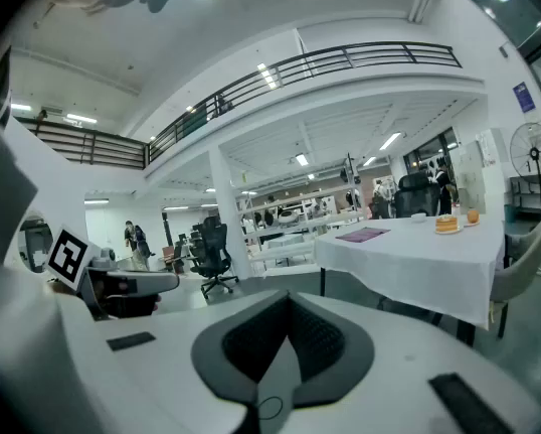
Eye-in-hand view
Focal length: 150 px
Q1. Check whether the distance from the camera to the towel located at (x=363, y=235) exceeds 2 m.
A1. No.

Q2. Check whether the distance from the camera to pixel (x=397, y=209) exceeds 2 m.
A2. No.

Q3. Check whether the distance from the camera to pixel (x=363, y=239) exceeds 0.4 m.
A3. Yes.

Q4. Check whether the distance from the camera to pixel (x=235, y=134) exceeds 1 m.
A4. Yes.

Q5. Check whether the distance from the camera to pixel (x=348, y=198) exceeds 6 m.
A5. No.

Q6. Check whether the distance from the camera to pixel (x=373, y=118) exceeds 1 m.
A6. Yes.

